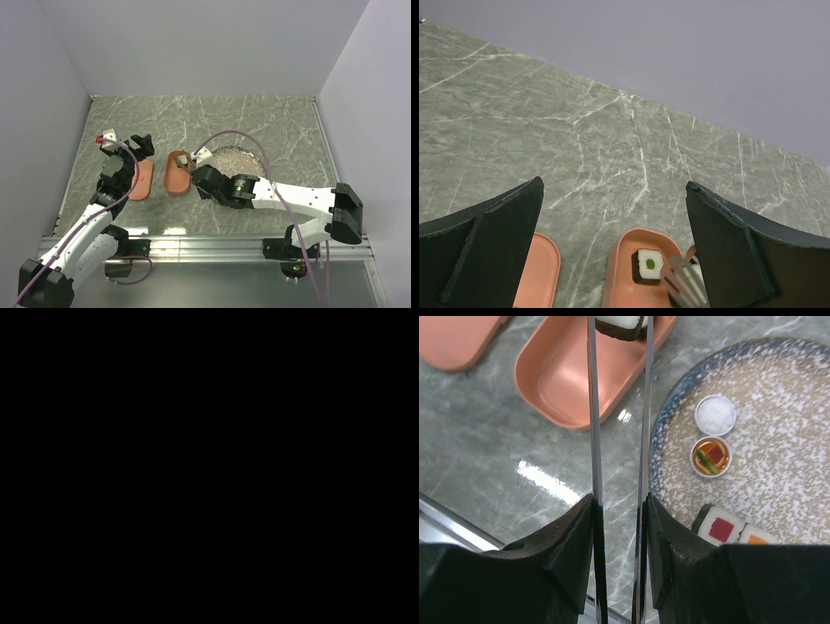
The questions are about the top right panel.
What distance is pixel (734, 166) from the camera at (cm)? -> About 60.5 centimeters.
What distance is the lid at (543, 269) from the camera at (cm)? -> About 31.0 centimeters.
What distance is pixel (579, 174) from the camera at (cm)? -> About 41.9 centimeters.
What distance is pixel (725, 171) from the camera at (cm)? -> About 58.2 centimeters.
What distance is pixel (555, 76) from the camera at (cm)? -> About 54.1 centimeters.
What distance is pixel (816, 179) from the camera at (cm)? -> About 73.9 centimeters.
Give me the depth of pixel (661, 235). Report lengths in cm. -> About 36.6 centimeters.
